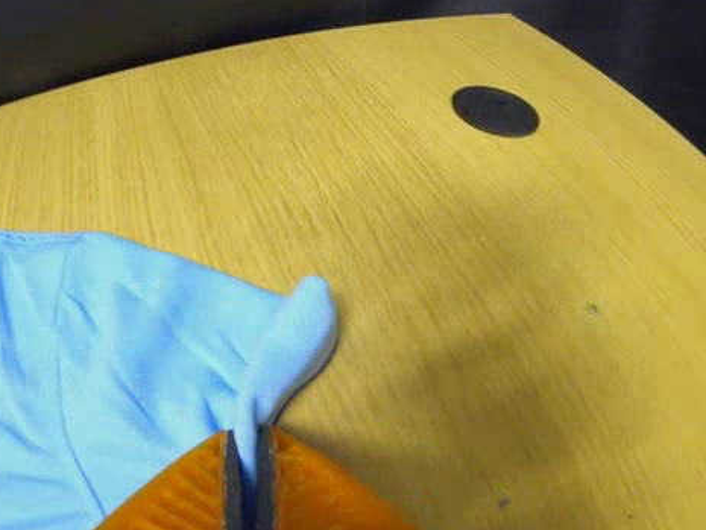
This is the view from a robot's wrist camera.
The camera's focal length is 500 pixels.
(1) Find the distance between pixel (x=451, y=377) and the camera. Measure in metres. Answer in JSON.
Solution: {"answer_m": 0.169}
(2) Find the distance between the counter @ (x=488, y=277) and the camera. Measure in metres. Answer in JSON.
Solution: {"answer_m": 0.198}
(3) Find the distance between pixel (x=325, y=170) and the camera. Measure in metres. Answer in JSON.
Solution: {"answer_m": 0.228}
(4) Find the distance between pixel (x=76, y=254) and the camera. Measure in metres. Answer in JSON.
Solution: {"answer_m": 0.179}
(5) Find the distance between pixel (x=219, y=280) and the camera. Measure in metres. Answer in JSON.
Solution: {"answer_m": 0.182}
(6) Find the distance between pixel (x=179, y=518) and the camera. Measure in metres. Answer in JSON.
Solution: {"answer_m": 0.089}
